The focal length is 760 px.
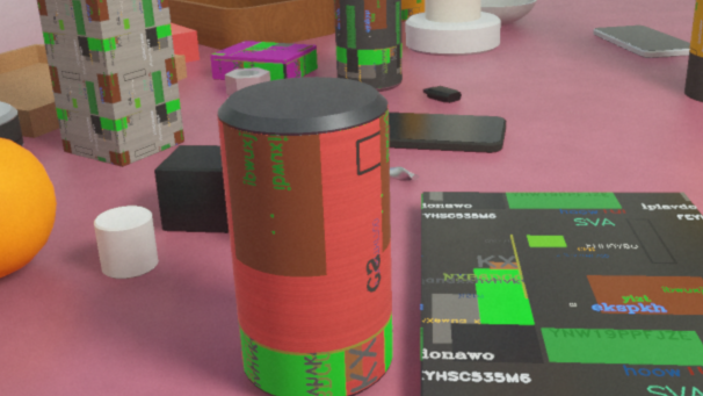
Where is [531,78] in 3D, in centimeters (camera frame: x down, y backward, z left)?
(-12.2, -77.0, -18.4)

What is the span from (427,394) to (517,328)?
0.061 metres

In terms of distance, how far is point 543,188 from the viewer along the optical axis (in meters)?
0.509

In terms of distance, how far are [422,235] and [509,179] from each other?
0.129 m

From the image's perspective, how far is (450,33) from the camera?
0.859m

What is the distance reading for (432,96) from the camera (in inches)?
27.84

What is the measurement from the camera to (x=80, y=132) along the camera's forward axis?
0.587m

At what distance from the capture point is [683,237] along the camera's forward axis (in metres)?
0.407

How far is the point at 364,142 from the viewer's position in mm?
274

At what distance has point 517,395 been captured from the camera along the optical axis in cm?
29.3

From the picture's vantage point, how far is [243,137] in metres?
0.270

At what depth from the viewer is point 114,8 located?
21.12 inches

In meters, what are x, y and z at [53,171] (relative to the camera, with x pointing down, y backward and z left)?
(-0.020, -0.571, 0.224)

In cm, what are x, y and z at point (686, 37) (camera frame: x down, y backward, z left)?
(-19.6, -92.1, -41.0)
